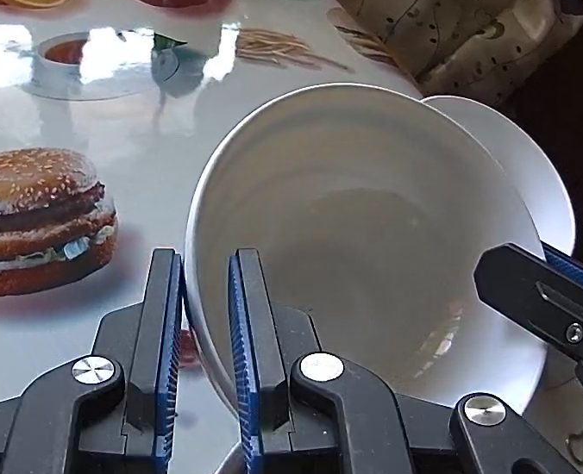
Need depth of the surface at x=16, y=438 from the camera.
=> 6 centimetres
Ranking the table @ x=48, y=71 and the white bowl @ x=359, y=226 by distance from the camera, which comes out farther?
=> the table
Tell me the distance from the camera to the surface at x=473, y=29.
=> 57 centimetres
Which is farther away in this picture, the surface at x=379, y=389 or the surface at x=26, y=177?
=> the surface at x=26, y=177
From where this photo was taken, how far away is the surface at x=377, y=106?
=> 16 centimetres
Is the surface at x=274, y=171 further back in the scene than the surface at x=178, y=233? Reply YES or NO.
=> NO
